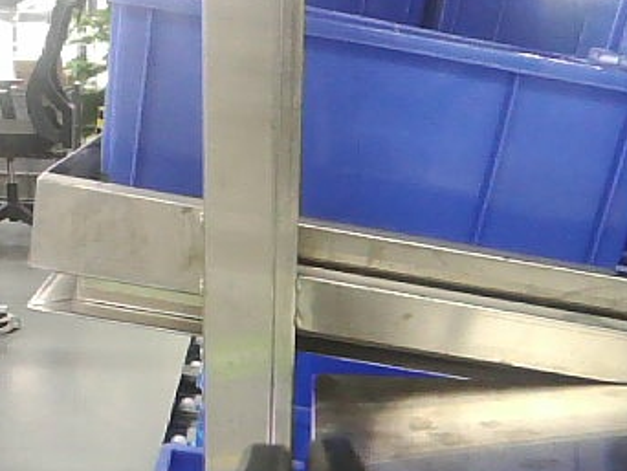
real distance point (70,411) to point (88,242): 1865mm.
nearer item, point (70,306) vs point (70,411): Point (70,306).
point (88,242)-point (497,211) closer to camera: Point (88,242).
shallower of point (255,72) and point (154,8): Point (255,72).
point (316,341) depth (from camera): 657mm.
